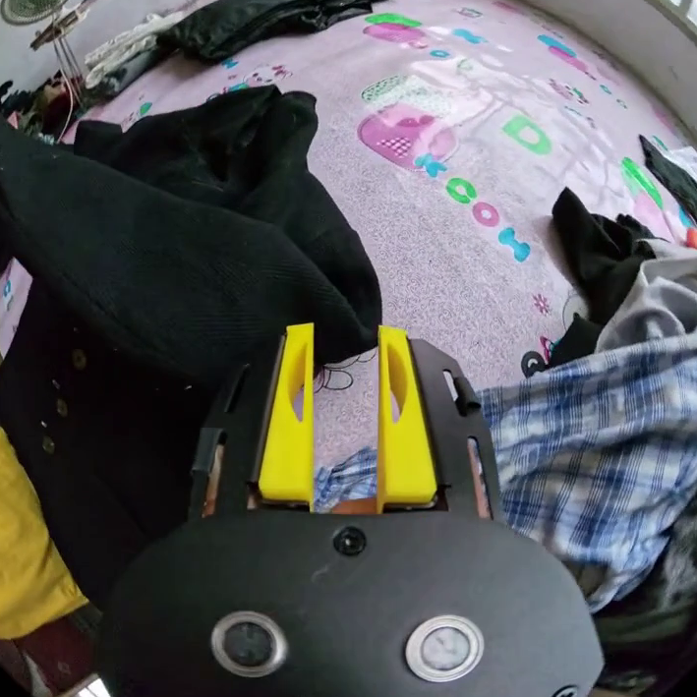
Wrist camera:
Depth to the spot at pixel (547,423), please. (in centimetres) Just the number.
21.3

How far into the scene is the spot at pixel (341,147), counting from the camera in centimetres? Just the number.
32.7

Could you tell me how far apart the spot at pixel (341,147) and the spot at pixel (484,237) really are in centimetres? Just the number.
23.5

